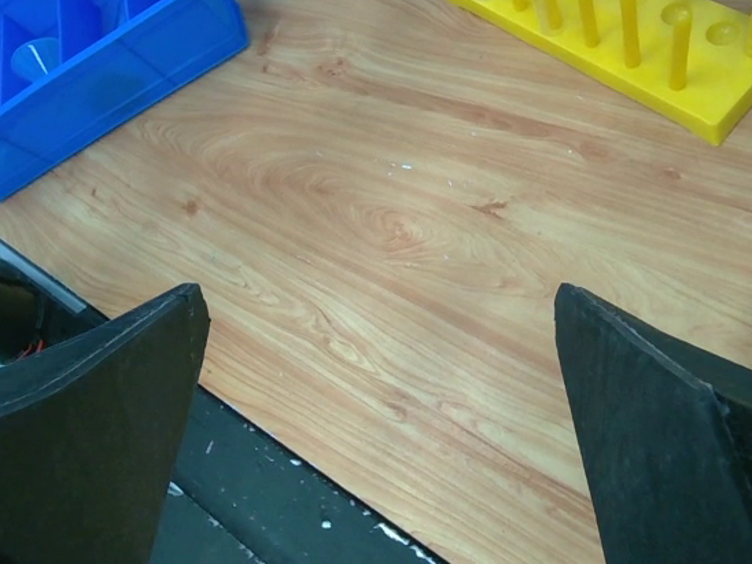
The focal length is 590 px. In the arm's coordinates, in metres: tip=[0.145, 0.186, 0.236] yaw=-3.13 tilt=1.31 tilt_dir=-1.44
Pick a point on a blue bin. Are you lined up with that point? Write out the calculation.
Blue bin: pixel (161, 25)
Going straight down, the gripper lands at: (527, 404)
Error right in the picture ≈ -0.264 m
Error up in the picture ≈ 0.316 m
Picture right, in the arm's axes = (cos(yaw), sin(yaw)) = (cos(-3.13), sin(-3.13)) = (-1.000, -0.012)
Picture up, in the arm's axes = (-sin(yaw), cos(yaw)) = (0.012, -1.000)
Move = error right × picture right + error up × picture up = -0.264 × (-1.000, -0.012) + 0.316 × (0.012, -1.000) = (0.268, -0.313) m
Target = tip + move = (0.145, 0.186) + (0.268, -0.313) = (0.413, -0.127) m
Distance to move = √(0.268² + (-0.313)²) = 0.412 m
Lined up (within 0.02 m)? 0.412 ≥ 0.02, so no
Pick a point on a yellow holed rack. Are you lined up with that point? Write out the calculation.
Yellow holed rack: pixel (707, 69)
Going straight down, the gripper lands at: (527, 404)
Error right in the picture ≈ 0.129 m
Error up in the picture ≈ 0.186 m
Picture right, in the arm's axes = (cos(yaw), sin(yaw)) = (cos(-3.13), sin(-3.13)) = (-1.000, -0.012)
Picture up, in the arm's axes = (-sin(yaw), cos(yaw)) = (0.012, -1.000)
Move = error right × picture right + error up × picture up = 0.129 × (-1.000, -0.012) + 0.186 × (0.012, -1.000) = (-0.127, -0.188) m
Target = tip + move = (0.145, 0.186) + (-0.127, -0.188) = (0.018, -0.002) m
Distance to move = √((-0.127)² + (-0.188)²) = 0.227 m
Lined up (within 0.02 m)? 0.227 ≥ 0.02, so no
